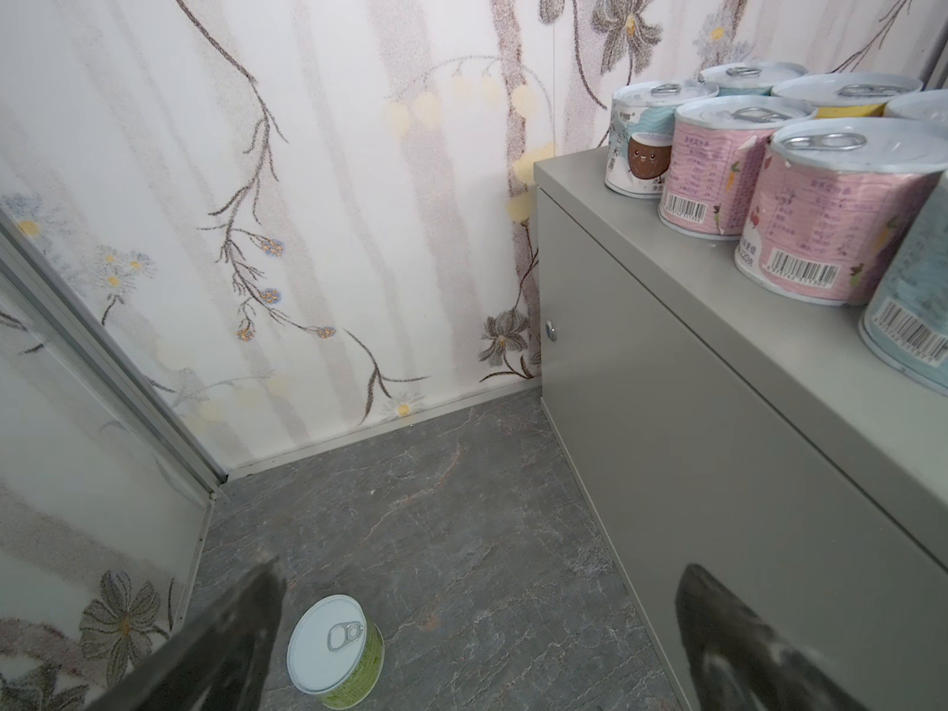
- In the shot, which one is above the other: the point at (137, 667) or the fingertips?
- The fingertips.
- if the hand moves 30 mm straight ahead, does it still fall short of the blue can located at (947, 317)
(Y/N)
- Y.
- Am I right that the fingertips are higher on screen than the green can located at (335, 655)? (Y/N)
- Y.
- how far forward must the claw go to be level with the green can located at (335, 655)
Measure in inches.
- 5.9 in.
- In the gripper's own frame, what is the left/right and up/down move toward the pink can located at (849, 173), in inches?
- Right: 6.3 in; up: 3.0 in.
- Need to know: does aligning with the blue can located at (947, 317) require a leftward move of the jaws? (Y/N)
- N.
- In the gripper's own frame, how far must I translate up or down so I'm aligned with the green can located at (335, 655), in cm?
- Down: 31.4 cm.
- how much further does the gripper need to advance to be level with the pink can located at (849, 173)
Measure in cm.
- 11.7 cm.
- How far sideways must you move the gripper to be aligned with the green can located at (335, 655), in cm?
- Left: 12.9 cm.
